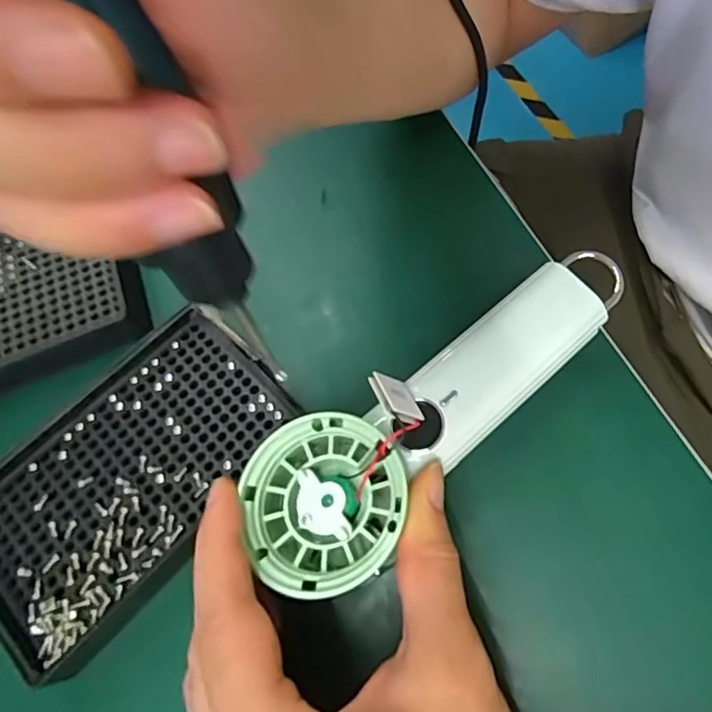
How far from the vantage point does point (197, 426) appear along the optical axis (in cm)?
28.1

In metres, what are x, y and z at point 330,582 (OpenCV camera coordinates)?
(-0.005, 0.076, 0.208)

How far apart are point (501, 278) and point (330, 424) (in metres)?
0.13

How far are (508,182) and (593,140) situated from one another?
0.325 ft

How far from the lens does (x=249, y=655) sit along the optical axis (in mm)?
186

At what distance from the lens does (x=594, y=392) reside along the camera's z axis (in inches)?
10.15

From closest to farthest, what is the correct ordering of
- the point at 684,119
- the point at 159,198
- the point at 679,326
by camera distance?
the point at 159,198, the point at 684,119, the point at 679,326

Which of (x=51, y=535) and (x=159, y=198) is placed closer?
(x=159, y=198)

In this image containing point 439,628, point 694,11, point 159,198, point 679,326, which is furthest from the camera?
point 679,326

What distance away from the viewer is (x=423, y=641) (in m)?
0.19

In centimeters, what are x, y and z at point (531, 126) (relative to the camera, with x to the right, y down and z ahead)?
(44.2, -57.5, 122.2)

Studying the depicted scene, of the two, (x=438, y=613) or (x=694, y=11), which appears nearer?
(x=438, y=613)

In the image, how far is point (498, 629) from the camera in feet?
0.81

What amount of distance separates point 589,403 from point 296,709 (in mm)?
172

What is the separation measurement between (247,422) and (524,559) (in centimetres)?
14.4

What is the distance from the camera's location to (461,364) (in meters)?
0.24

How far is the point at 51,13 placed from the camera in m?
0.08

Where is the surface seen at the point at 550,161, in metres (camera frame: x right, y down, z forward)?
(0.191, -0.191, 0.481)

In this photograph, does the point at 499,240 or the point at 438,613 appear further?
the point at 499,240

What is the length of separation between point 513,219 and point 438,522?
17.7 cm

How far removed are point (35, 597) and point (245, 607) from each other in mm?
124

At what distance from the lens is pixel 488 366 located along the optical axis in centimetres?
23.4

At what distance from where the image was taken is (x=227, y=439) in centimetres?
27.7
